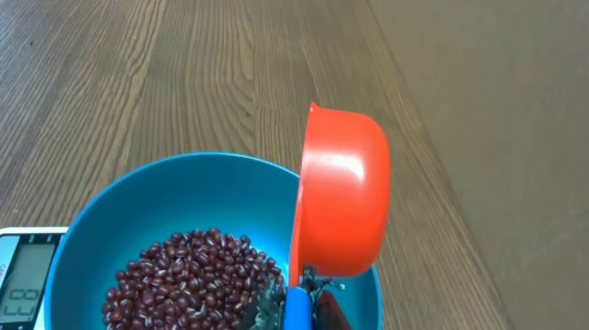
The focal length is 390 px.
- closer one (the orange-red scoop at pixel x=340, y=206, the white scale at pixel x=11, y=294): the orange-red scoop
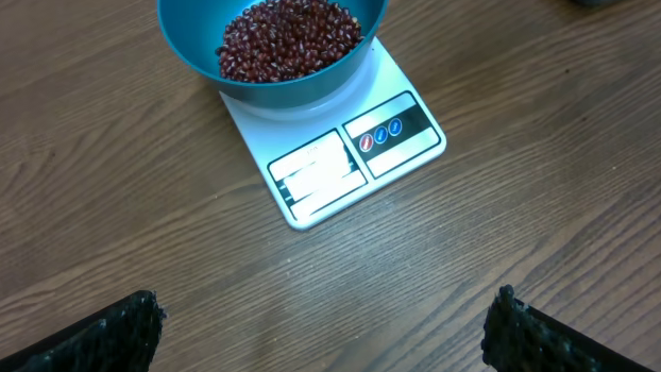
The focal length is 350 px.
- closer one (the spot at x=593, y=44, the spot at x=336, y=186): the spot at x=336, y=186
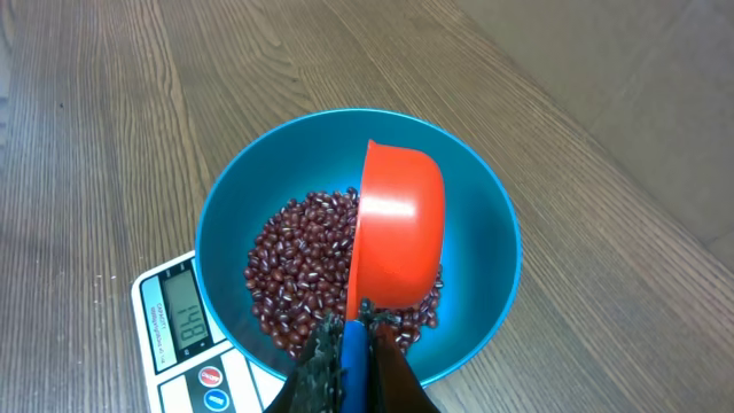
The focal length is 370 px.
- closer one (the beans at pixel x=291, y=264, the spot at x=73, y=26): the beans at pixel x=291, y=264
